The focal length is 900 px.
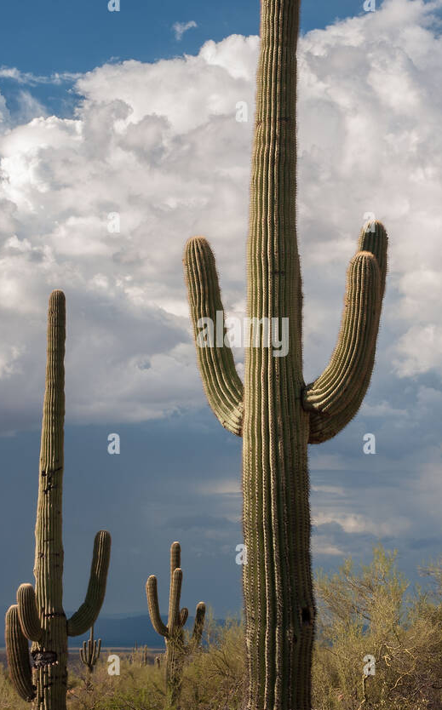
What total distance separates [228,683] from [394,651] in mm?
3072

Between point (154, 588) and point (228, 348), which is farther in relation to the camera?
point (154, 588)

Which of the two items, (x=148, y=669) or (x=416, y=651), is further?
(x=148, y=669)

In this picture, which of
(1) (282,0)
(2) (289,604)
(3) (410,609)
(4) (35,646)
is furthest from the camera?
(3) (410,609)

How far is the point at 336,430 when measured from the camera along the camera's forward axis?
926 cm

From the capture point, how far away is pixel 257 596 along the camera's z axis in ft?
28.5

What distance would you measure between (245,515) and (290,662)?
1.46 meters

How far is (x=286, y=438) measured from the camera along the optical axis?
8.91 meters

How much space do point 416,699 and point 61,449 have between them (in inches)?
269

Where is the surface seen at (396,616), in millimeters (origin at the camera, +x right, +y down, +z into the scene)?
(3009, 4491, 15277)

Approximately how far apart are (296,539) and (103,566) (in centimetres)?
611

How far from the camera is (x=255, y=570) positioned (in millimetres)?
8749

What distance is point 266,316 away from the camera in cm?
930

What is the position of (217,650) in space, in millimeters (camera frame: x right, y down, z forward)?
(-61, 5456, 16490)

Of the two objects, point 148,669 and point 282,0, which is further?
point 148,669

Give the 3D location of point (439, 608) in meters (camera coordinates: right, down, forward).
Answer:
(3.97, 4.60, 16.16)

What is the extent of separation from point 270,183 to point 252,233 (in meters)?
0.58

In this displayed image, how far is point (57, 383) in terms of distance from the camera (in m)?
13.7

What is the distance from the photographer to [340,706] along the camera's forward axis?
549 inches

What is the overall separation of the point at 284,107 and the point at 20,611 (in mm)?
7156

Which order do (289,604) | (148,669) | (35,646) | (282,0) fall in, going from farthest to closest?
1. (148,669)
2. (35,646)
3. (282,0)
4. (289,604)

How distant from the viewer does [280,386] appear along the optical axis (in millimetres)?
9061

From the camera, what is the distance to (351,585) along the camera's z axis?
1605 centimetres
